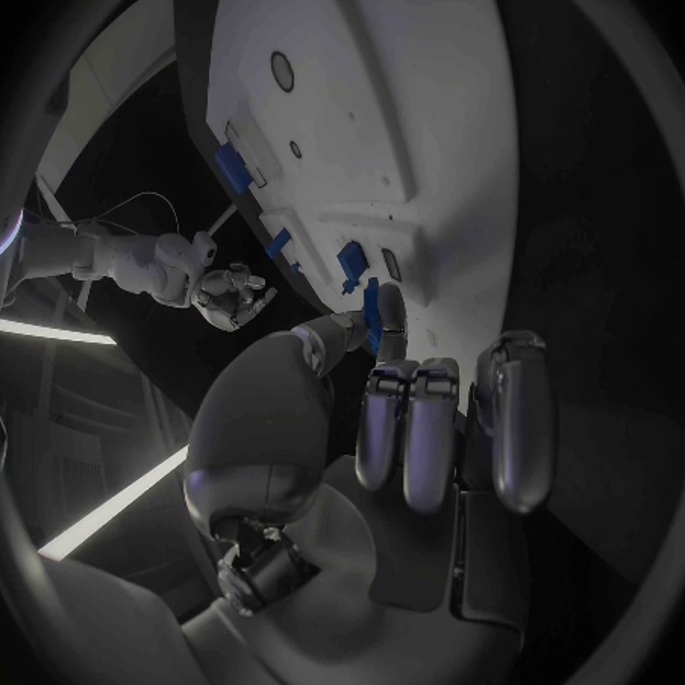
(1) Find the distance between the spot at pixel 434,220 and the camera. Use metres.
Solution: Maybe 0.096m.
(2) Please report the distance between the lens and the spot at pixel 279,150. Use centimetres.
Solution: Depth: 15.8cm.
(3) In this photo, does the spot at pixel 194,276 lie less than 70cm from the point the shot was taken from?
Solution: Yes
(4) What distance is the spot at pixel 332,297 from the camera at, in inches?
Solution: Roughly 14.9in.
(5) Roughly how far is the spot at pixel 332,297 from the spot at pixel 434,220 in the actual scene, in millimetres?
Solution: It comes to 291mm.
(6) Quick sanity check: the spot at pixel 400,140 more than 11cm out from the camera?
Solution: No
